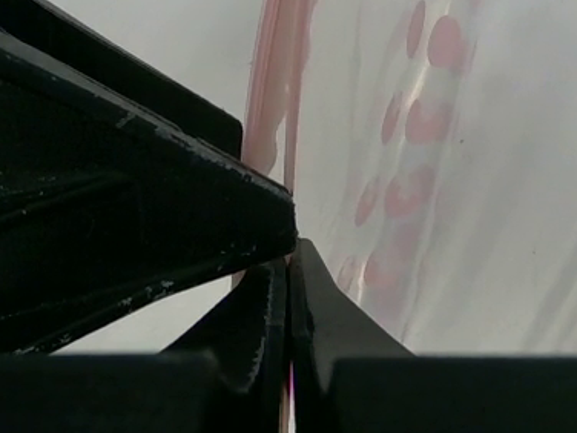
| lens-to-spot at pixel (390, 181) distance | 0.417 m |
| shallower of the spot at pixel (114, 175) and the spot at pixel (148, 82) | The spot at pixel (114, 175) |
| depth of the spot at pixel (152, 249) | 0.107 m |
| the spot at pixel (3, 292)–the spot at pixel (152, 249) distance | 0.025 m |
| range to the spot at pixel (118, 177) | 0.098 m |
